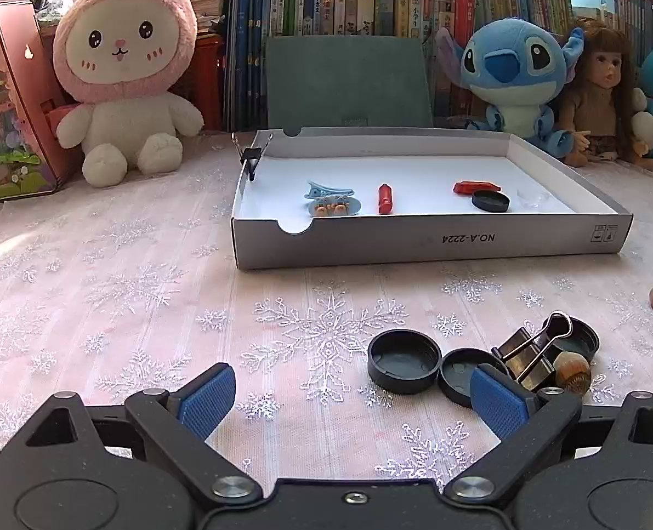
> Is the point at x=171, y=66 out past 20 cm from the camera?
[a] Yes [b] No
[a] Yes
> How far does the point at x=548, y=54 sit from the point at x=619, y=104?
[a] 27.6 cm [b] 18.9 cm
[b] 18.9 cm
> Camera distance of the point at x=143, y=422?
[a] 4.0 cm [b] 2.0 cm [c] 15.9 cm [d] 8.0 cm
[d] 8.0 cm
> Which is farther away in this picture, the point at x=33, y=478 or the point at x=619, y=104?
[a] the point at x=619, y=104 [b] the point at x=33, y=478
[a] the point at x=619, y=104
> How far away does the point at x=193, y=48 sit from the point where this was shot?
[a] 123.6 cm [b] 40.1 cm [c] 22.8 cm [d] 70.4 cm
[b] 40.1 cm
